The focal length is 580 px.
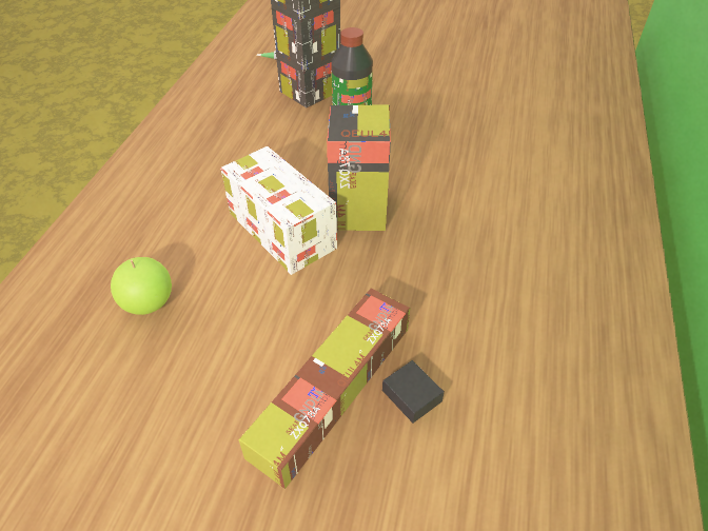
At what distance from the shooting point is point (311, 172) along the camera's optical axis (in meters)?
0.79

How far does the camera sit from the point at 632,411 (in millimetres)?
546

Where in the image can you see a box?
[359,165]

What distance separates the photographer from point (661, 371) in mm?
575

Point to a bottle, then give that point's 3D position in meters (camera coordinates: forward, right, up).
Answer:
(352, 71), at (0.787, -0.003, 0.263)

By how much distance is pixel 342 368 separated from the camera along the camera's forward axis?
52.9 cm

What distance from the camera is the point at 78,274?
65.7 cm

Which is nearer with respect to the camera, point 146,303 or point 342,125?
point 146,303

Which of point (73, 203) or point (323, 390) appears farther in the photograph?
point (73, 203)

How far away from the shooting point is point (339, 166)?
0.64m

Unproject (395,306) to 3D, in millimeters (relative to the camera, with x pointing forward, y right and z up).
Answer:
(578, 41, -40)

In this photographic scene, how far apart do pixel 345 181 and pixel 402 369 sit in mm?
224

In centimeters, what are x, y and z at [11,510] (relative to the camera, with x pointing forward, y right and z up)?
(47.4, -29.0, -20.7)

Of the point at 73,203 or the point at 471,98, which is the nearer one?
the point at 73,203

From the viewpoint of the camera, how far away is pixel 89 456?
50.7 centimetres

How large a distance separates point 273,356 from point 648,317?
38.8 centimetres

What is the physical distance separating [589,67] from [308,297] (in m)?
0.65

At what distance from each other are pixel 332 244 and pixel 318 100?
32.6cm

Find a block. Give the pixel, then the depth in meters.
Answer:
(412,391), 0.535 meters

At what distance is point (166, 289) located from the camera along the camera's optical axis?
1.970ft
